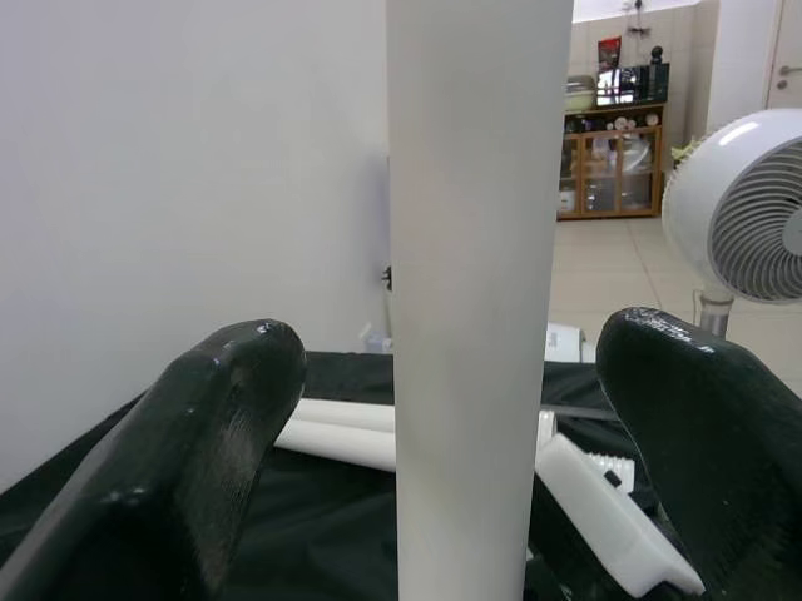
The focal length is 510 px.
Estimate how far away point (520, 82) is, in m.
0.084
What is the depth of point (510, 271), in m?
0.096
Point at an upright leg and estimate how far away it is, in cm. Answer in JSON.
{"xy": [470, 251], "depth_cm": 9.5}
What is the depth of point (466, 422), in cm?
10.1
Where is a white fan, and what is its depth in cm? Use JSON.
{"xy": [752, 213], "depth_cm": 59.1}
